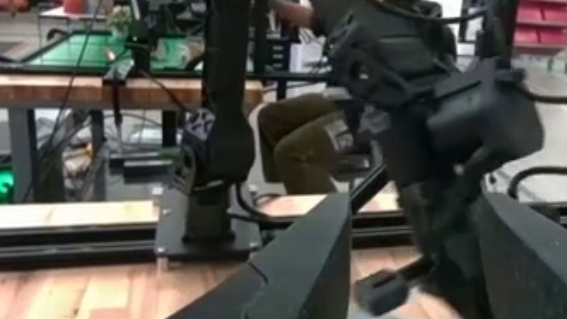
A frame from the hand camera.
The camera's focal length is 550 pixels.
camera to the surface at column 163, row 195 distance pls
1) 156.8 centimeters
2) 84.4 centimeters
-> 2) 84.4 centimeters
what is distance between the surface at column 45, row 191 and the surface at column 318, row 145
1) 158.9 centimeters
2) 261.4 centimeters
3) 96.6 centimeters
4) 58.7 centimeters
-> 3) 96.6 centimeters
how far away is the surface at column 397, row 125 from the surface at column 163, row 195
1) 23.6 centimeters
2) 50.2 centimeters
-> 2) 50.2 centimeters
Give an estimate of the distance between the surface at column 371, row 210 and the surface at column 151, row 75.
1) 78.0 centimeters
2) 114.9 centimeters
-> 2) 114.9 centimeters
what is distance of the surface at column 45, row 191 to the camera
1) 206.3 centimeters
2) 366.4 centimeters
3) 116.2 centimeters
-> 1) 206.3 centimeters
